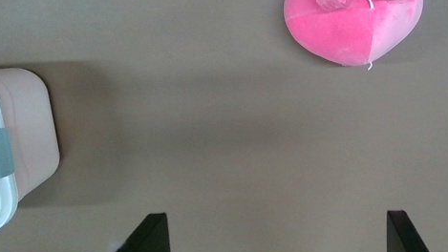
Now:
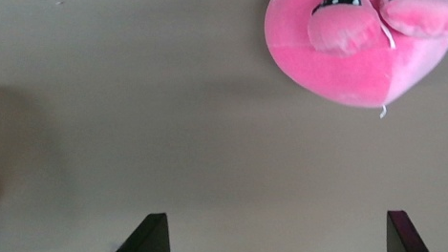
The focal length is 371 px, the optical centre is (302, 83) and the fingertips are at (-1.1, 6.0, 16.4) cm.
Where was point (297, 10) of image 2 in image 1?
out of view
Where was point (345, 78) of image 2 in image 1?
[340, 33]
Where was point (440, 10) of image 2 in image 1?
out of view
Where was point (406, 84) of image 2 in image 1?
[384, 41]
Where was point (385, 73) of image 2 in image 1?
[368, 27]
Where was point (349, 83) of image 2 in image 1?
[343, 37]
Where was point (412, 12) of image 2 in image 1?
out of view
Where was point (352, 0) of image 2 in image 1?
out of view
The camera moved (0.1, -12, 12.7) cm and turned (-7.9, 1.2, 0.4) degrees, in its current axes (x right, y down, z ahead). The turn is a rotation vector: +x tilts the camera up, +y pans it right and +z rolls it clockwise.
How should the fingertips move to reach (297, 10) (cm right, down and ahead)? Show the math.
In image 1: out of view, so can't triangulate
Depth by eye ≈ 31.7 cm
Right of the camera = (x - centre x) × depth / focal length = (297 - 302) × 31.7 / 371 = -0.4 cm
Down from the camera = (y - centre y) × depth / focal length = (10 - 83) × 31.7 / 371 = -6.2 cm
Offset = (right, down, depth) - fingertips = (-0.4, -6.2, 31.7) - (-1.1, 6.0, 16.4) = (0.7, -12.2, 15.3) cm
Would closing now pinch that exact spot? no
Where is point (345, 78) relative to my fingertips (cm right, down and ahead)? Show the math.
In image 1: (340, 33)
Lens distortion: small
With the camera's turn undone = (340, 33) rotated by (7.9, -1.2, -0.4) degrees = (333, -21)
Disparity in y = -21 - 78 = -99 px
Pixels from centre = -21 - 83 = -104 px
Depth = (focal length × move down - pixels from centre × move ahead) / disparity = (371 × (-12) - (-104) × 12.7) / (-99) = (-4452 - (-1320.8)) / (-99) = -3131.2 / (-99) = 31.6 cm
Right of the camera = (x - centre x) × depth / focal length = (345 - 302) × 31.6 / 371 = 3.7 cm
Down from the camera = (y - centre y) × depth / focal length = (78 - 83) × 31.6 / 371 = -0.4 cm
Offset = (right, down, depth) - fingertips = (3.7, -0.4, 31.6) - (-1.1, 6.0, 16.4) = (4.8, -6.4, 15.2) cm
Would closing now pinch that exact spot? no
